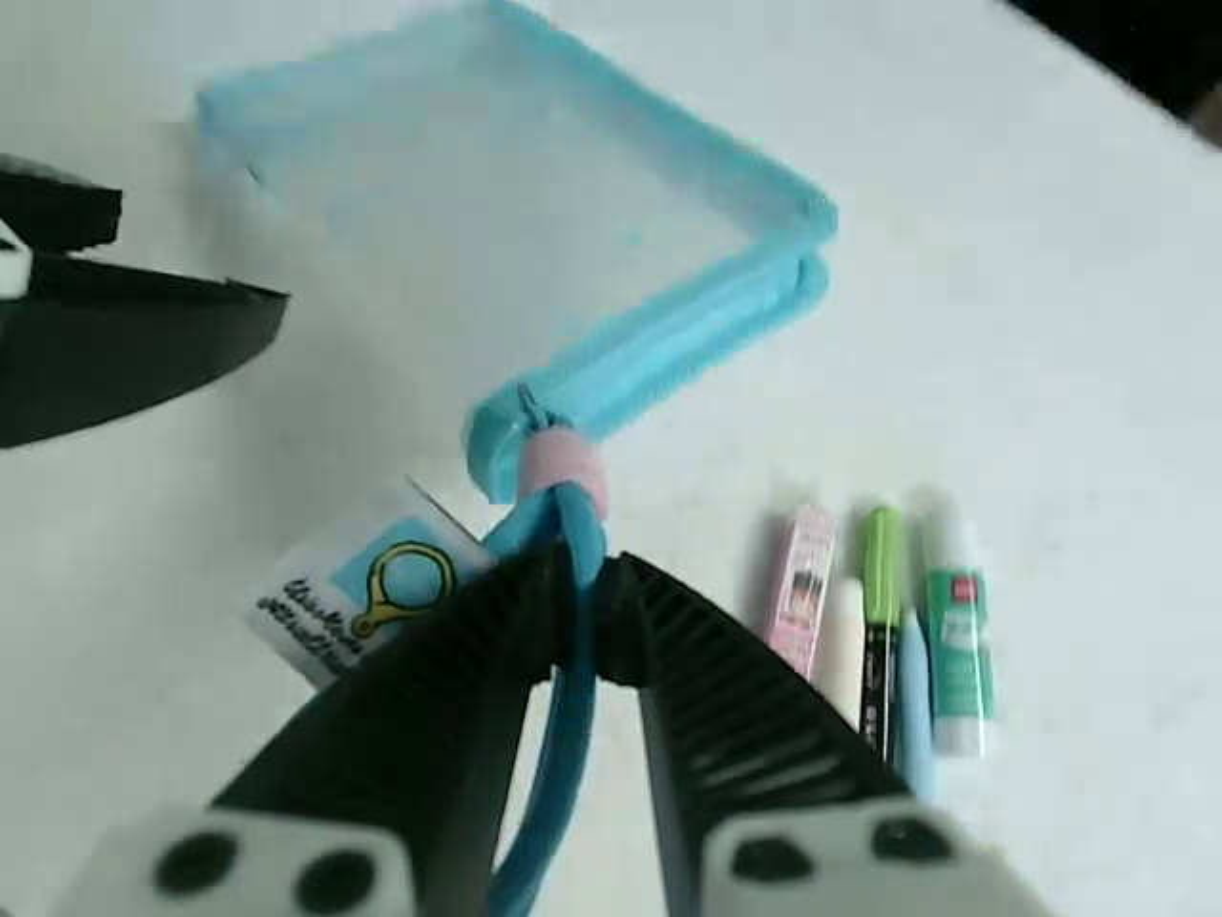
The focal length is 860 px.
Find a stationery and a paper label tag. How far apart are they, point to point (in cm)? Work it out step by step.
Stationery: pixel (877, 614), depth: about 29.8 cm
Paper label tag: pixel (363, 593), depth: about 12.9 cm
Difference across the image: about 12.9 cm
Depth difference = 29.8 - 12.9 = 16.9 cm
Straight-line distance = sqrt(difference across the image^2 + depth difference^2) = sqrt(12.9^2 + 16.9^2) = 21.3 cm
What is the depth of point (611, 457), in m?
0.311
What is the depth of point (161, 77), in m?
0.338
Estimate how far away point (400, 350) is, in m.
0.312
